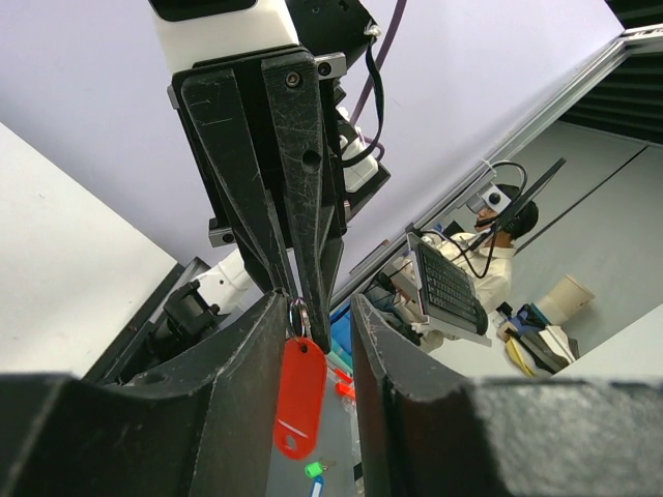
Operator: Tell me how far into the scene pixel <164, 316> sits, measured from the camera. I need it in meters. Round it. Number only.
Robot: 0.65
Operator: How much distance separates the camera from pixel <621, 320> in meters? Round it. Number only.
Robot: 2.57
Operator: Where along the depth axis is pixel <220, 80>, counting from the camera in meters? Round it. Number only.
Robot: 0.16
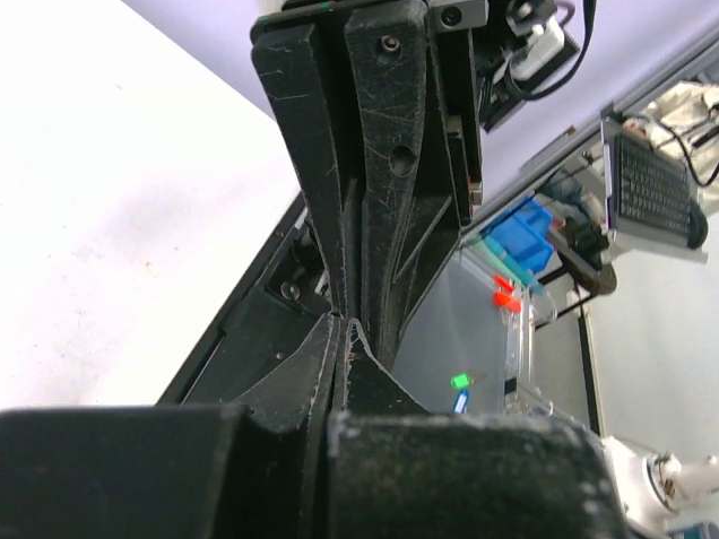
Operator: Tell me how far into the scene pixel <336, 284> sits, measured from the camera. I need it in meters. Round it. Number only.
Robot: 0.16
Operator: How much distance separates the camera from pixel <344, 130> in meters? Round it. Number only.
Robot: 0.15
Operator: Where along the depth axis is pixel <237, 339>, counting from the camera in meters? Round it. Number only.
Robot: 0.58
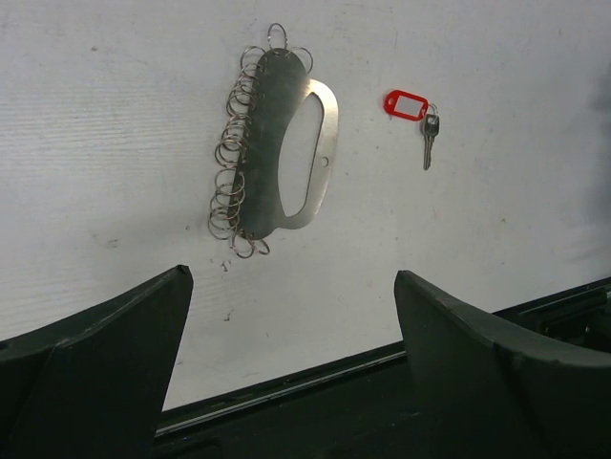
Operator: Tell me how far into the scene pixel <501, 89> sits, measured from the camera. I need it in meters. Round it. Number only.
Robot: 0.40
Operator: How much distance separates the camera from pixel <249, 197> in meters? Round it. Number only.
Robot: 0.30
Operator: Where along the depth axis is pixel <398, 49>, counting from the camera in meters? Round it. Number only.
Robot: 0.34
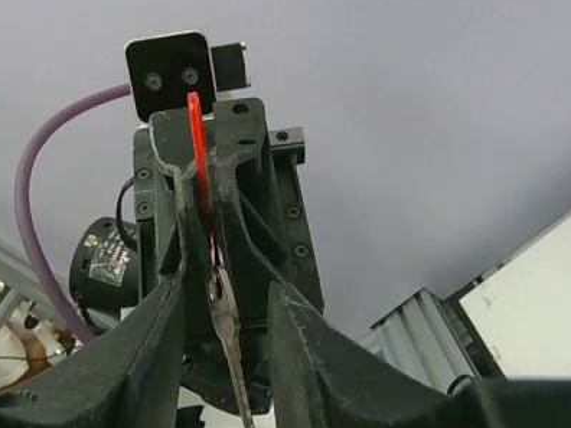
Operator: Tell me how far into the scene pixel <345, 353> sits, measured from the camera. I need it in meters. Round it. Number only.
Robot: 0.09
Operator: How much distance separates the camera from pixel <496, 139> in meters? Round it. Number only.
Robot: 0.67
Operator: Where along the depth axis is pixel <385, 54>, counting from the camera in meters? Round it. Number only.
Robot: 0.59
